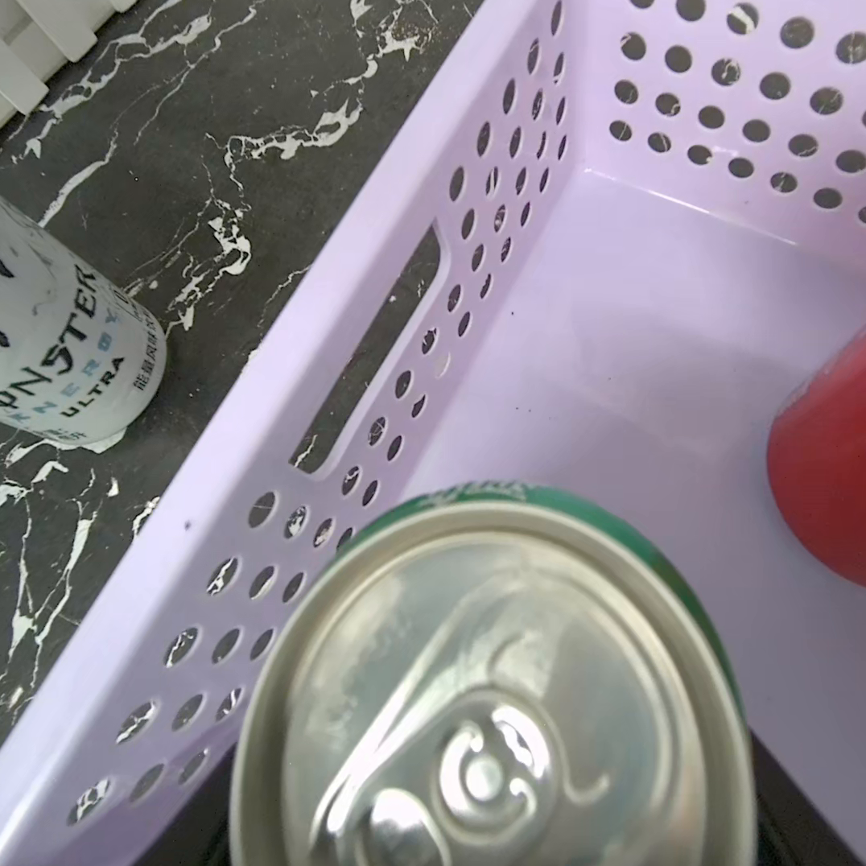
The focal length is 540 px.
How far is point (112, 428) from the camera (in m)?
0.20
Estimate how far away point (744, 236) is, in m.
0.21
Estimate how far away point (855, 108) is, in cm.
15.7
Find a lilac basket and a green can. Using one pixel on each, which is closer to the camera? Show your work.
Lilac basket: pixel (715, 127), depth ≈ 18.6 cm
Green can: pixel (496, 724), depth ≈ 6.0 cm
Comparison: 6.0 < 18.6
Answer: green can
